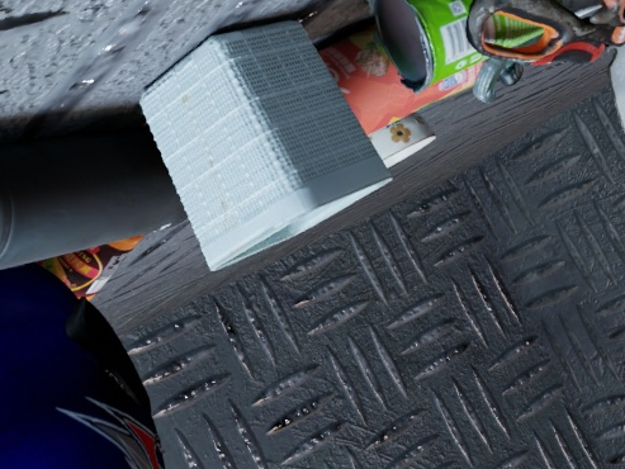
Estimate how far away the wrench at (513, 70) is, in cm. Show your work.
Opposite edges: (474, 97), (600, 46)
Actual span across the view ≈ 10.2 cm
Apparent span = √((600 - 474)² + (97 - 46)²) = 136 px
Focal length ≈ 1160 px
Distance from the camera = focal length · actual span / apparent span = 1160 · 10.2 / 136 = 87.0 cm
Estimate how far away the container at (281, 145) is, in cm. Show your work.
Opposite edges: (208, 37), (305, 229)
Actual span across the view ≈ 12.2 cm
Apparent span = √((305 - 208)² + (229 - 37)²) = 215 px
Distance from the camera = focal length · actual span / apparent span = 1160 · 12.2 / 215 = 65.8 cm
